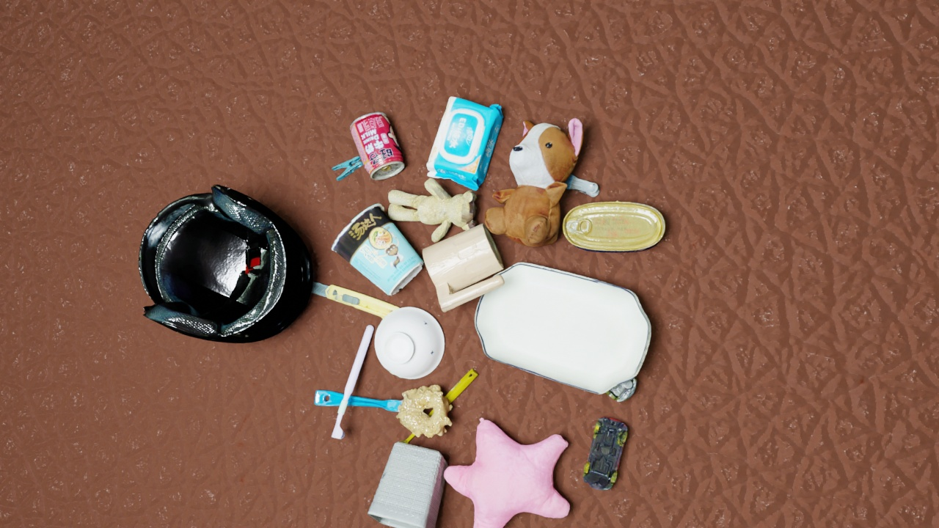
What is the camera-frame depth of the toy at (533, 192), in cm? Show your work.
Edges: (549, 123), (519, 243)
True size across the view ≈ 18.7 cm
Size in the image = √((549 − 519)² + (243 − 123)²) = 124 px
Focal length ≈ 670 px
Depth = focal length × true size ÷ size in the image = 670 × 18.7 ÷ 124 = 101.0 cm
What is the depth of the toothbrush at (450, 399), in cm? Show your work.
Edges: (476, 370), (404, 442)
True size across the view ≈ 16.3 cm
Size in the image = √((476 − 404)² + (442 − 370)²) = 102 px
Depth = focal length × true size ÷ size in the image = 670 × 16.3 ÷ 102 = 107.1 cm
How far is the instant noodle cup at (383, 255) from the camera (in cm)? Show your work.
Edges: (351, 220), (411, 280)
True size across the view ≈ 13.7 cm
Size in the image = √((411 − 351)² + (280 − 220)²) = 85 px
Depth = focal length × true size ÷ size in the image = 670 × 13.7 ÷ 85 = 108.0 cm
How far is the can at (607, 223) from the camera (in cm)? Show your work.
Edges: (561, 226), (665, 226)
True size across the view ≈ 15.6 cm
Size in the image = 665 − 561 = 104 px
Depth = focal length × true size ÷ size in the image = 670 × 15.6 ÷ 104 = 100.5 cm
